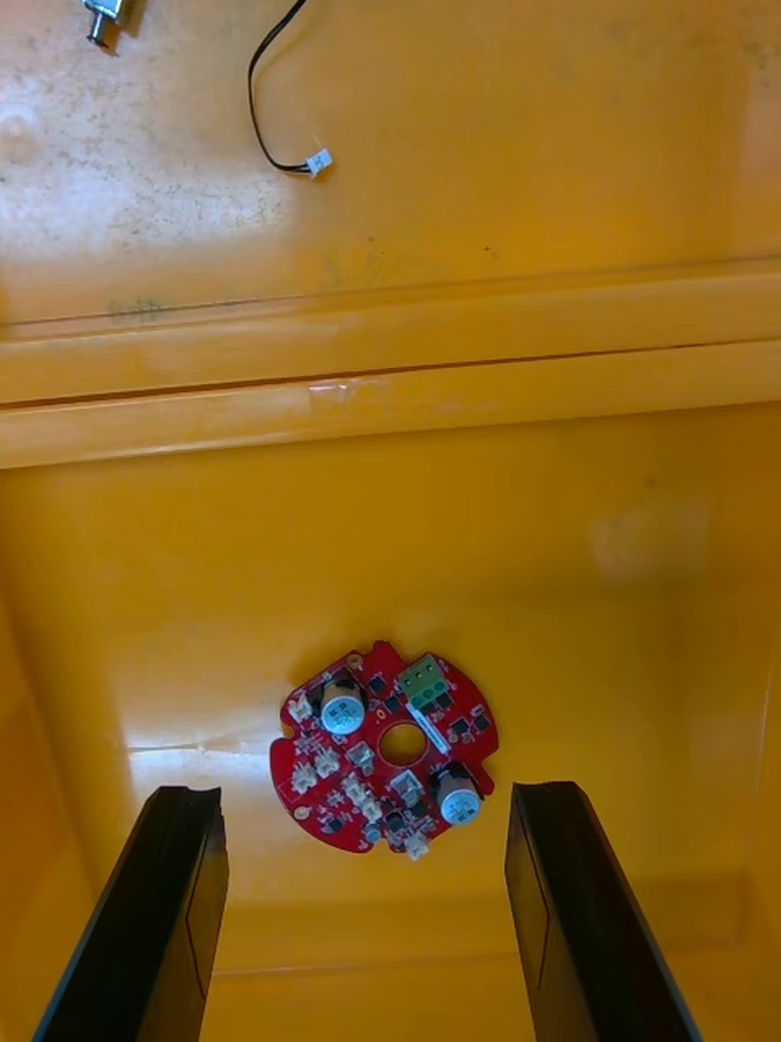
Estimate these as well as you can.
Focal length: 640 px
**Estimate how far from the lens the circuit board is. Round it. Write numbers in words.**
ten inches

**For my lab report, what is the width of the circuit board? Round it. Write numbers in words.**
four inches

